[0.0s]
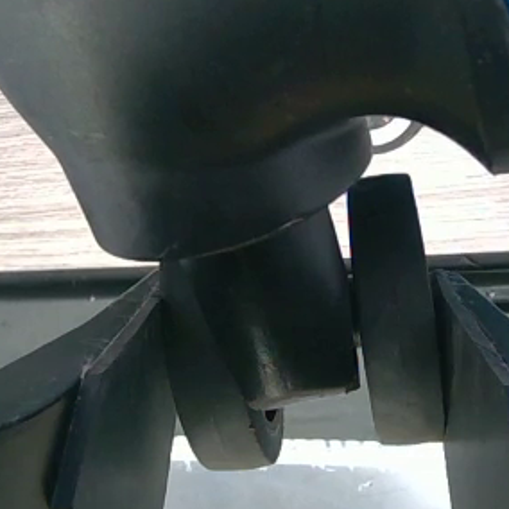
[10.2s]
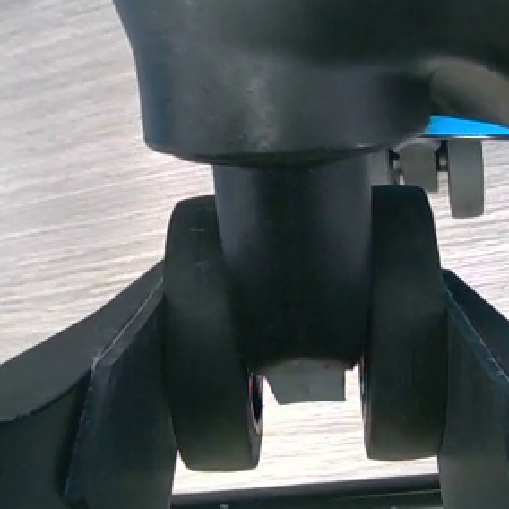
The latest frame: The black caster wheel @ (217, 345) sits 4.4 inches from the camera.
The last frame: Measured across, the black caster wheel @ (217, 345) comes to 0.5 inches.
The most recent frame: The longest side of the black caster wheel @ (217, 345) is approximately 1.8 inches.
